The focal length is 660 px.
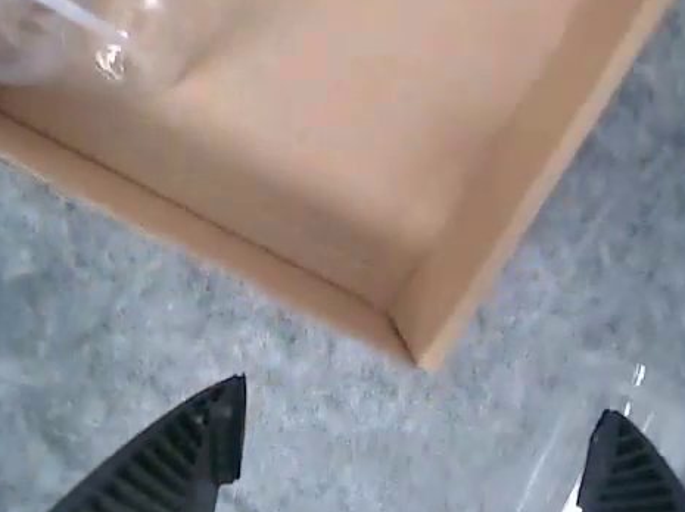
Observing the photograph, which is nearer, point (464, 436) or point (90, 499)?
point (90, 499)

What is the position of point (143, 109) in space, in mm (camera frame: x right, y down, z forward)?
(-63, -46, 211)

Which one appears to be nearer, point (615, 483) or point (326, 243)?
point (615, 483)

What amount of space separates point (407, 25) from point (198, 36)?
0.064 m

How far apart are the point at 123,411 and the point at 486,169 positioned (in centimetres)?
14.7

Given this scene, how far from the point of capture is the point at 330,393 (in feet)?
0.745

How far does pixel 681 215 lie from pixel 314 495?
0.154 metres

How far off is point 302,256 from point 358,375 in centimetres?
4.6

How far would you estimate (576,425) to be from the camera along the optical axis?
230 millimetres

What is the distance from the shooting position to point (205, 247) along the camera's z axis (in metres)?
0.193

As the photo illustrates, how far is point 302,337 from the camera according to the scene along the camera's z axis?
224 millimetres

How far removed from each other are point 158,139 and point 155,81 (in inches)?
0.69

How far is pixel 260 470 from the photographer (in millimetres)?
231

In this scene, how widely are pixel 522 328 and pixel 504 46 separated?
0.090 m

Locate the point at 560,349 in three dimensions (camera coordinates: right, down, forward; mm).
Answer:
(73, 32, 225)

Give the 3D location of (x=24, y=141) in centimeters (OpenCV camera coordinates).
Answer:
(-9.6, -3.4, 19.9)

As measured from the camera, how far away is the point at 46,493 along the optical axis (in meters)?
0.232

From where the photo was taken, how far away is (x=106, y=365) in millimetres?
225

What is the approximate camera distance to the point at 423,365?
6.54 inches

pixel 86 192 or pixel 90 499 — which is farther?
pixel 86 192

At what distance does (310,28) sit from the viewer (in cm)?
20.8
